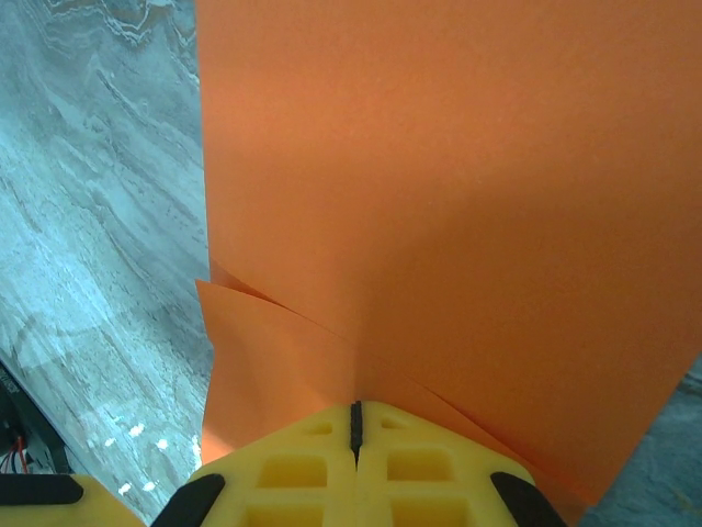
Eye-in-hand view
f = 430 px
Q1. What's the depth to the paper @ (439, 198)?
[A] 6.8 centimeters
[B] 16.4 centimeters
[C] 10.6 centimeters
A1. A

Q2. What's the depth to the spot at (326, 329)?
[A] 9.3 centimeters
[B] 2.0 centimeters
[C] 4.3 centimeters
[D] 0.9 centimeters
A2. A

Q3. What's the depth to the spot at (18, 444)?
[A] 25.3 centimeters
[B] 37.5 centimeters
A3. B

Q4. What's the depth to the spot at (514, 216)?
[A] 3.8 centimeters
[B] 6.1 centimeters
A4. B

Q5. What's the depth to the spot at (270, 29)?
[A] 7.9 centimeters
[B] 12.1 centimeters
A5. A

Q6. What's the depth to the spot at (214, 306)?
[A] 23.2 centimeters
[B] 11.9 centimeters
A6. B

